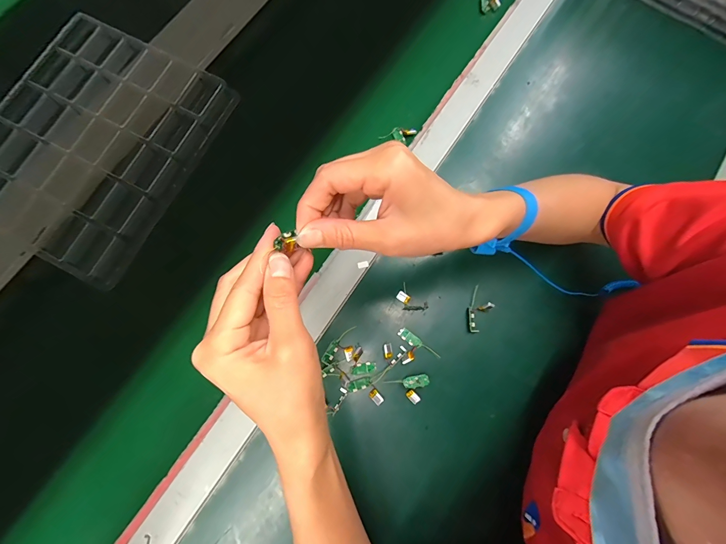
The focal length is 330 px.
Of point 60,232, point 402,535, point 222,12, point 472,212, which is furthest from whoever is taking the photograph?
point 222,12

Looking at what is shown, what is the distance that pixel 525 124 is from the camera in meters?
0.431

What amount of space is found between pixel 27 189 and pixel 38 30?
0.875 metres

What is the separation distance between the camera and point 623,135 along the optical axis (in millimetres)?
439

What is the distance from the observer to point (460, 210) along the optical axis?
0.211 meters

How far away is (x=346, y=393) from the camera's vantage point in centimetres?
35.7

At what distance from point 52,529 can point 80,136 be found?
1.431 feet

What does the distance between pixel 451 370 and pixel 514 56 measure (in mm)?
432

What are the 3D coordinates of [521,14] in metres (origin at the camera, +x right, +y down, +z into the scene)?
(0.222, -0.360, 0.460)

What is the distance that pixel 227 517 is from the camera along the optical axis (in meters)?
0.334

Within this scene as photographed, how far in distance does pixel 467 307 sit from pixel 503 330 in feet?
0.161

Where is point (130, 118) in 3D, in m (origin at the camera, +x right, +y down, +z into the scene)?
(-0.284, -0.187, 0.402)

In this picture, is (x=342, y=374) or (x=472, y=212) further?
(x=342, y=374)

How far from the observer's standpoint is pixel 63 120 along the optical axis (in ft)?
1.344

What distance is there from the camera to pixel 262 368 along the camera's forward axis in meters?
0.181

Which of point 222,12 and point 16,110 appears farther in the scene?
point 222,12

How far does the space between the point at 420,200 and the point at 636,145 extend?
0.436 metres

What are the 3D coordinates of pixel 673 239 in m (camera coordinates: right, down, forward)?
(0.236, -0.024, 0.250)

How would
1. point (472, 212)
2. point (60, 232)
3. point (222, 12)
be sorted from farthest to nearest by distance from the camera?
point (222, 12) > point (60, 232) > point (472, 212)

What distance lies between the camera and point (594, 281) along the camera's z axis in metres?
0.383

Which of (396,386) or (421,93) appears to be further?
(421,93)

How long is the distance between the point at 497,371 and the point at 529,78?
385mm

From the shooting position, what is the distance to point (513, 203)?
0.825 ft
